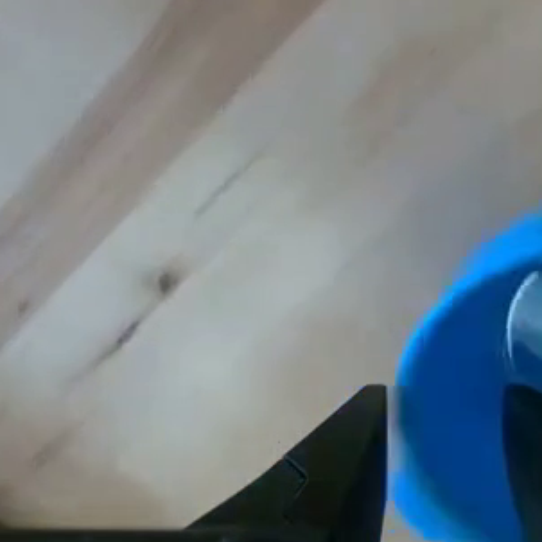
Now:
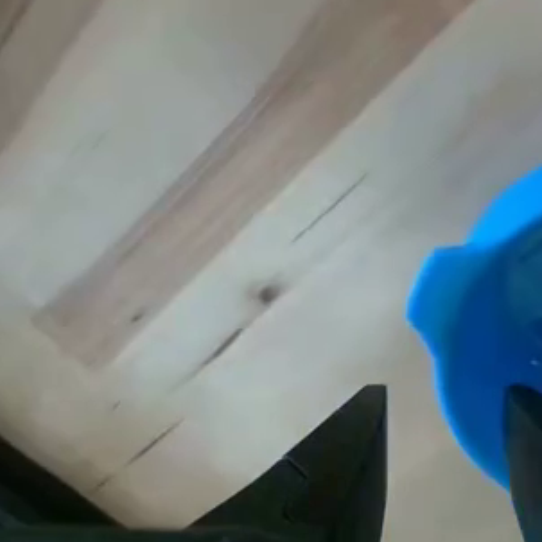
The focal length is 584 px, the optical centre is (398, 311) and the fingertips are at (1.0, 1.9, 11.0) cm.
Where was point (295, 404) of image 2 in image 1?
[207, 402]
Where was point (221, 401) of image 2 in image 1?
[125, 399]
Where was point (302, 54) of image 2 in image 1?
[181, 8]
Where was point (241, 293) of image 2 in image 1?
[136, 279]
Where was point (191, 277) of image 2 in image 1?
[78, 261]
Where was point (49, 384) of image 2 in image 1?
out of view
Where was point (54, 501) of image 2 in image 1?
out of view
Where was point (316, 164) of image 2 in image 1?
[208, 135]
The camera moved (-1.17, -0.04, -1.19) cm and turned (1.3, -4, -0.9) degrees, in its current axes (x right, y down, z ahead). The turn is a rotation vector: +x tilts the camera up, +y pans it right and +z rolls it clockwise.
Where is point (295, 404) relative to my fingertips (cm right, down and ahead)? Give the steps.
Same point in image 1: (207, 402)
Lens distortion: small
Corrected for the turn = (207, 402) rotated by (-1.3, 4, 0.9) degrees = (249, 411)
Disparity in x = 249 - 295 = -46 px
Pixels from centre = 249 - 398 = -149 px
Depth = (focal length * move right - pixels from centre * move ahead) / disparity = (584 * (-1.17) - (-149) * (-1.19)) / (-46) = (-683.28 - 177.31) / (-46) = -860.59 / (-46) = 18.7 cm
Right of the camera = (x - centre x) * depth / focal length = (295 - 398) * 18.7 / 584 = -3.3 cm
Down from the camera = (y - centre y) * depth / focal length = (404 - 311) * 18.7 / 584 = 3.0 cm
Offset = (right, down, depth) - fingertips = (-3.3, 3.0, 18.7) - (1.0, 1.9, 11.0) = (-4.3, 1.1, 7.7) cm
Between the fingers? no
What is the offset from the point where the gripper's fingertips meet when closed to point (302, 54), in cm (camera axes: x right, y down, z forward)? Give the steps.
Same point in image 1: (181, 8)
Lens distortion: small
Corrected for the turn = (181, 8) rotated by (-1.3, 4, 0.9) degrees = (233, 28)
Disparity in x = 233 - 302 = -69 px
Pixels from centre = 233 - 398 = -165 px
Depth = (focal length * move right - pixels from centre * move ahead) / disparity = (584 * (-1.17) - (-165) * (-1.19)) / (-69) = (-683.28 - 196.35) / (-69) = -879.63 / (-69) = 12.7 cm
Right of the camera = (x - centre x) * depth / focal length = (302 - 398) * 12.7 / 584 = -2.1 cm
Down from the camera = (y - centre y) * depth / focal length = (54 - 311) * 12.7 / 584 = -5.6 cm
Offset = (right, down, depth) - fingertips = (-2.1, -5.6, 12.7) - (1.0, 1.9, 11.0) = (-3.1, -7.5, 1.7) cm
Between the fingers? no
